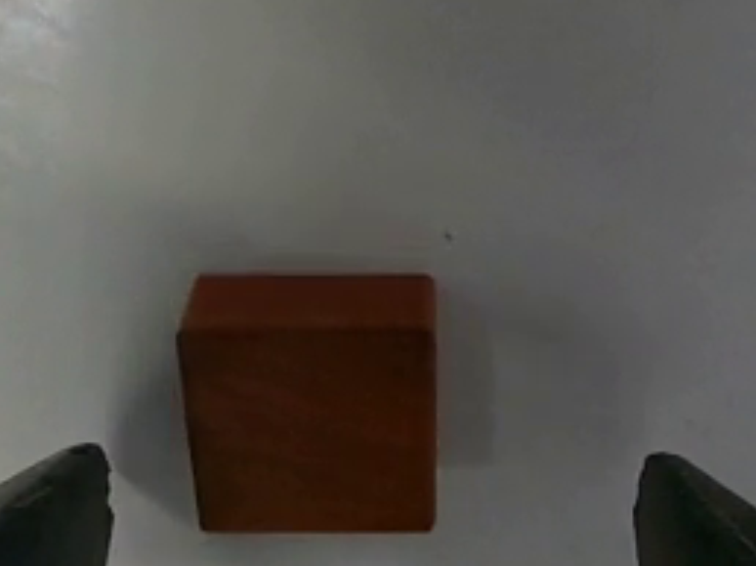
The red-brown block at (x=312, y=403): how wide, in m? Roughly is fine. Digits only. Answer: 0.03
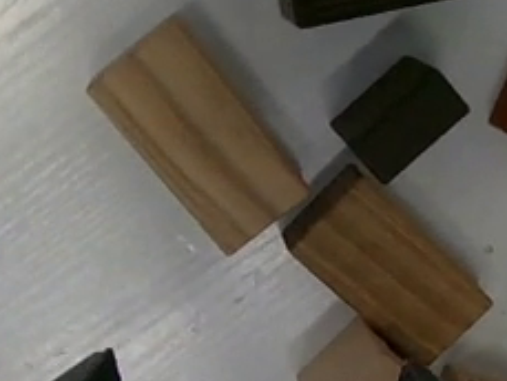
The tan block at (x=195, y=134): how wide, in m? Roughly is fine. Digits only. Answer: 0.03
